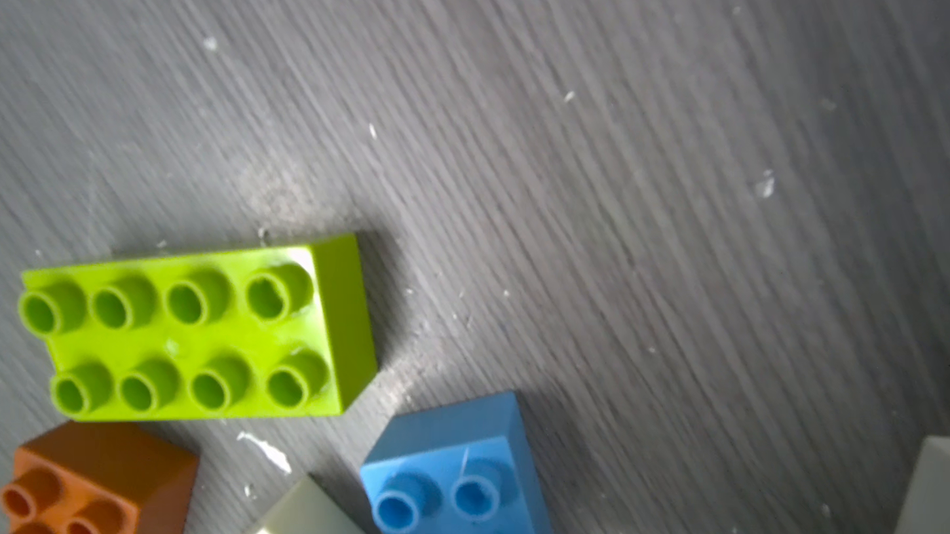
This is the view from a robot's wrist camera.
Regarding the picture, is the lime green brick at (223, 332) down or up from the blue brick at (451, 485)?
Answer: Up
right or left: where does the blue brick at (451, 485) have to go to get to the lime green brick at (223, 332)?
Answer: Left
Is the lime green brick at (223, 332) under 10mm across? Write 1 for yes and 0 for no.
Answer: 0
